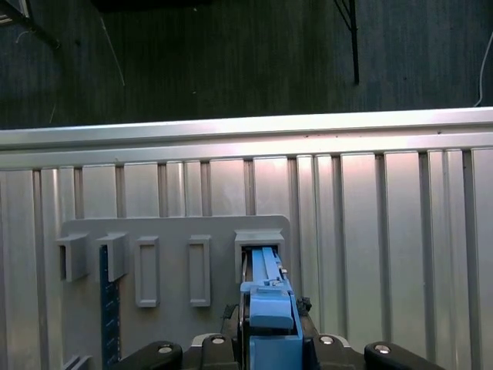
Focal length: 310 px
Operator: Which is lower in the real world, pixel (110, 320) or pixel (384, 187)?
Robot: Pixel (384, 187)
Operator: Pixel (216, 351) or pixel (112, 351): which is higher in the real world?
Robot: Pixel (216, 351)
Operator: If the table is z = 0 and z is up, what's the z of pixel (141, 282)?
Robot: ~15 mm
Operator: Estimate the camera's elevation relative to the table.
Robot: ~278 mm
